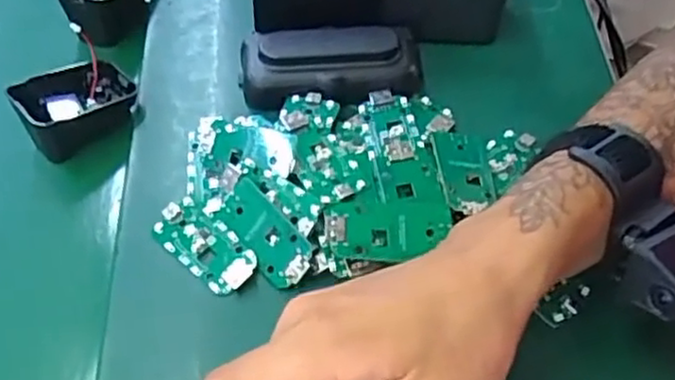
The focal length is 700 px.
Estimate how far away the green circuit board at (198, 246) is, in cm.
37.4
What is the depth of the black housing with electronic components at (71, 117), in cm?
42.1
